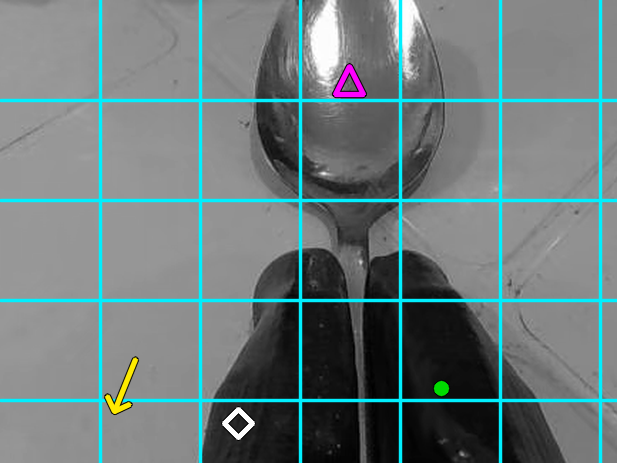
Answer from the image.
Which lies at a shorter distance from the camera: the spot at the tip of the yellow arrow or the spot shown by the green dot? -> The closer one is the spot shown by the green dot.
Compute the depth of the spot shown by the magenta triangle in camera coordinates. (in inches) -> Depth: 4.8 inches.
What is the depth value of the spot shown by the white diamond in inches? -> That's 2.4 inches.
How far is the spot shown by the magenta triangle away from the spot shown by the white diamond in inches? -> Looks like 3.2 inches.
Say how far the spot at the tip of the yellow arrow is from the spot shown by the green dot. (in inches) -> Roughly 2.5 inches in a straight line.
